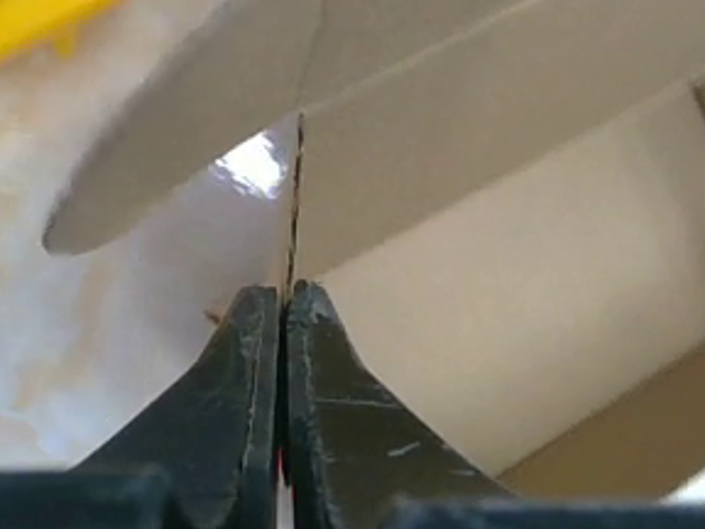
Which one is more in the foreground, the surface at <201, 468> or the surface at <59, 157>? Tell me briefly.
The surface at <201, 468>, I think.

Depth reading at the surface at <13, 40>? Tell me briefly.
21.0 cm, roughly.

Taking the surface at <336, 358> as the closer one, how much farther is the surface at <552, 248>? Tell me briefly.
Something like 18.4 cm.

